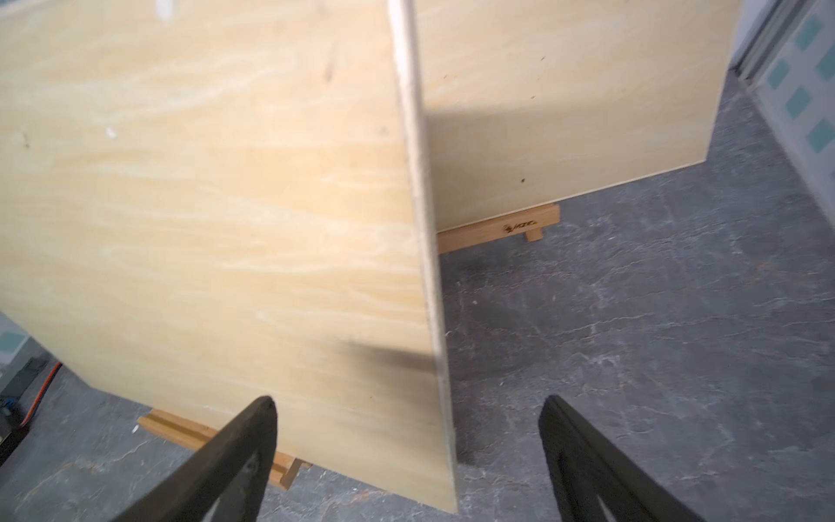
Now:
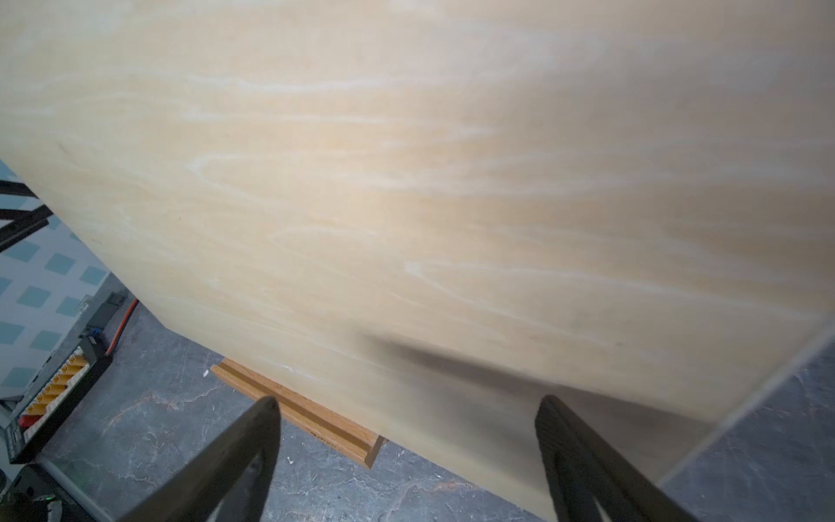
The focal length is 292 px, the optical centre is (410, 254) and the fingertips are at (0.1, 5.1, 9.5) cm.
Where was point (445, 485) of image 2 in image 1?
[360, 496]
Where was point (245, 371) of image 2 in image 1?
[174, 419]
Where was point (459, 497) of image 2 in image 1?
[372, 505]
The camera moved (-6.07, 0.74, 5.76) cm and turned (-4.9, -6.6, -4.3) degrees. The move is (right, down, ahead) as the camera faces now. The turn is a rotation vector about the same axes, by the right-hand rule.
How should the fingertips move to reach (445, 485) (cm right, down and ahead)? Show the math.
Match in image 1: (360, 496)
Lens distortion: small
Without the rotation = (360, 496) rotated by (4.9, 6.6, 4.3) degrees = (380, 451)
Disparity in x = 380 - 445 = -65 px
Pixels from centre = 380 - 410 = -30 px
Depth = (focal length * move right - pixels from centre * move ahead) / disparity = (292 * (-6.07) - (-30) * 5.76) / (-65) = (-1772.44 - (-172.8)) / (-65) = -1599.64 / (-65) = 24.6 cm
Right of the camera ~ 2.9 cm
Down from the camera ~ 18.2 cm
Offset = (right, down, depth) - fingertips = (2.9, 18.2, 24.6) - (0.1, 5.1, 9.5) = (2.8, 13.1, 15.1) cm
Between the fingers? no
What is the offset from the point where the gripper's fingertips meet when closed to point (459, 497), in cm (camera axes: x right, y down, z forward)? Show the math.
Match in image 1: (372, 505)
Lens distortion: small
Without the rotation = (372, 505) rotated by (4.9, 6.6, 4.3) degrees = (391, 460)
Disparity in x = 391 - 459 = -68 px
Pixels from centre = 391 - 410 = -19 px
Depth = (focal length * move right - pixels from centre * move ahead) / disparity = (292 * (-6.07) - (-19) * 5.76) / (-68) = (-1772.44 - (-109.44)) / (-68) = -1663 / (-68) = 24.5 cm
Right of the camera ~ 4.1 cm
Down from the camera ~ 19.1 cm
Offset = (right, down, depth) - fingertips = (4.1, 19.1, 24.5) - (0.1, 5.1, 9.5) = (4.0, 14.0, 15.0) cm
Between the fingers? no
